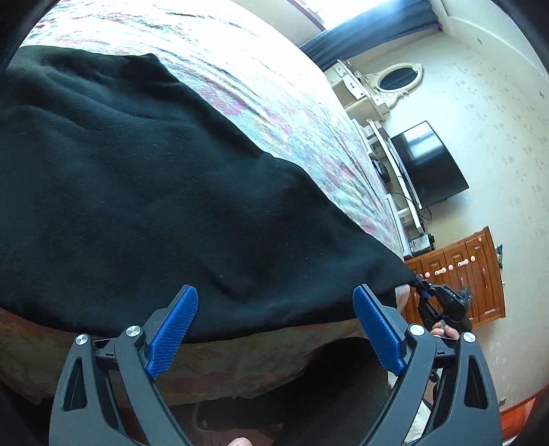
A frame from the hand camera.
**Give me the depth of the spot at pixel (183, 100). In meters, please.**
It's 0.152 meters away.

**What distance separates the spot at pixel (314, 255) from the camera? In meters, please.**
Looks like 0.199 meters.

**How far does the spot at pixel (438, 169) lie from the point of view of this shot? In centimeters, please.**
It's about 133.5 centimeters away.

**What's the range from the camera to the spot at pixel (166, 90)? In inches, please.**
Depth: 5.5 inches.

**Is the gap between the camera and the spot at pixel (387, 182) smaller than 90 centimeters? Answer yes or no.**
no

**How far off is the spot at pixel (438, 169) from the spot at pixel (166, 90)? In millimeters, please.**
It comes to 1962 millimeters.

